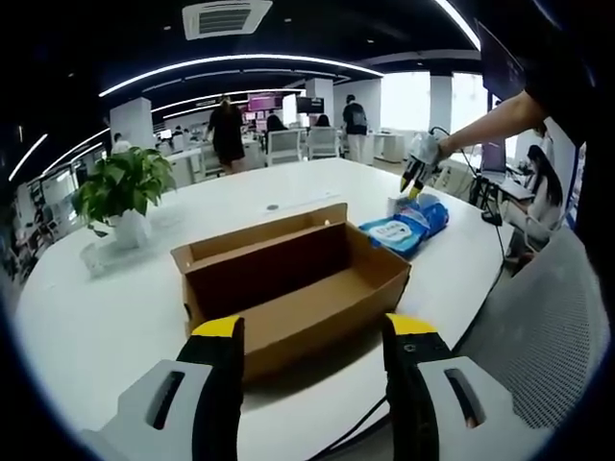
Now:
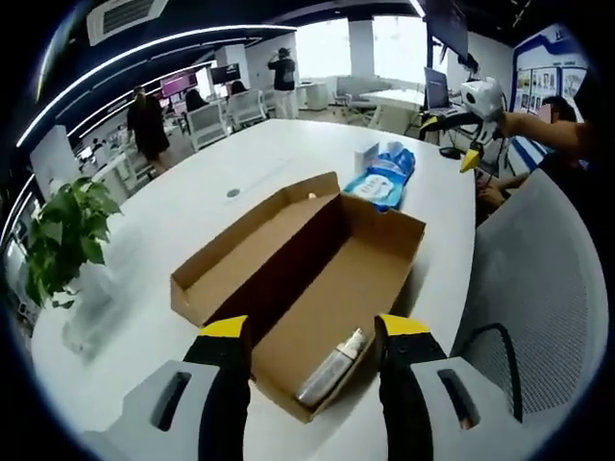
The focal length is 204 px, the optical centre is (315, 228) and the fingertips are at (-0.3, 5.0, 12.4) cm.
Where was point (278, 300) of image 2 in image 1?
[259, 291]
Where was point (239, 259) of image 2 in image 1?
[243, 249]
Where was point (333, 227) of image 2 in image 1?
[335, 253]
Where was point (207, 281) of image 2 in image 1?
[212, 258]
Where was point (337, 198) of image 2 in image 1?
[341, 226]
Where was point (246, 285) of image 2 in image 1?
[230, 263]
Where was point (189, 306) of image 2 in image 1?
[188, 266]
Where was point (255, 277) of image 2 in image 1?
[240, 260]
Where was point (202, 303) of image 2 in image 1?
[197, 265]
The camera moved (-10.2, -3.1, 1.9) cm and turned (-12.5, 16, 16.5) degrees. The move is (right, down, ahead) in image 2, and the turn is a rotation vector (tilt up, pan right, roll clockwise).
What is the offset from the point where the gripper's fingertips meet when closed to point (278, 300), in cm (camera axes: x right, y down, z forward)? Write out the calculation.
Match in image 1: (259, 291)
Lens distortion: small
Without the rotation = (259, 291) rotated by (12.5, -16, -16.5) degrees = (213, 271)
Shift in x = 213 - 278 = -65 px
Pixels from centre = 213 - 315 = -102 px
Depth = (focal length · move right - pixels from centre · move ahead) / shift = (204 · (-10.2) - (-102) · 1.9) / (-65) = (-2080.8 - (-193.8)) / (-65) = -1887 / (-65) = 29.0 cm
Right of the camera ≈ -5.6 cm
Down from the camera ≈ 10.8 cm
From the fingertips = (right, down, depth) - fingertips = (-5.6, 10.8, 29.0) - (-0.3, 5.0, 12.4) = (-5.3, 5.8, 16.6) cm
Is that point where the fingertips would close? no
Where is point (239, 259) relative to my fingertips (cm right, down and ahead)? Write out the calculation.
Match in image 1: (243, 249)
Lens distortion: small
Without the rotation = (243, 249) rotated by (12.5, -16, -16.5) degrees = (176, 236)
Shift in x = 176 - 239 = -63 px
Pixels from centre = 176 - 315 = -139 px
Depth = (focal length · move right - pixels from centre · move ahead) / shift = (204 · (-10.2) - (-139) · 1.9) / (-63) = (-2080.8 - (-264.1)) / (-63) = -1816.7 / (-63) = 28.8 cm
Right of the camera ≈ -11.4 cm
Down from the camera ≈ 4.7 cm
From the fingertips = (right, down, depth) - fingertips = (-11.4, 4.7, 28.8) - (-0.3, 5.0, 12.4) = (-11.1, -0.3, 16.4) cm
Is that point where the fingertips would close? no
